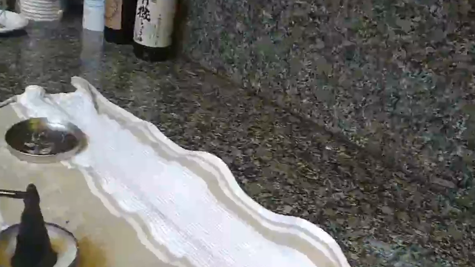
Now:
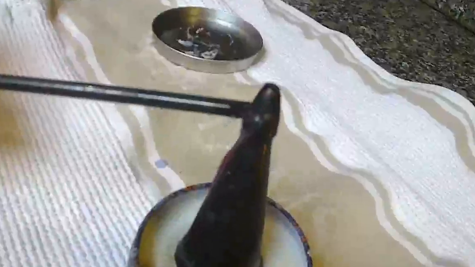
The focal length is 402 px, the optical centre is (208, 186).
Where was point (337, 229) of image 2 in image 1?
[108, 247]
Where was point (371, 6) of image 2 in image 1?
[186, 94]
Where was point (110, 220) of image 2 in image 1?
out of view
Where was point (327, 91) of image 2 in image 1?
[126, 165]
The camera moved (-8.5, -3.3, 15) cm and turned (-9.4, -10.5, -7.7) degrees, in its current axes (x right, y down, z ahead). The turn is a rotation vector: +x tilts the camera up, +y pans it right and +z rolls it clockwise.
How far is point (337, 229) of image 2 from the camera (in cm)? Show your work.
Match in image 1: (108, 247)
Lens distortion: small
Without the rotation = (108, 247) rotated by (9.4, 10.5, 7.7) degrees = (182, 171)
Parallax in x = 182 − 337 = -155 px
Pixels from centre = 182 − 208 = -26 px
Depth = (focal length × move right − pixels from centre × move ahead) ÷ parallax = (402 × (-8.5) − (-26) × 15) ÷ (-155) = (-3417 − (-390)) ÷ (-155) = -3027 ÷ (-155) = 19.5 cm
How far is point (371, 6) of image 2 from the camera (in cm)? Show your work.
Match in image 1: (186, 94)
Lens distortion: too large to triangulate
Depth by eye ≈ 45.1 cm
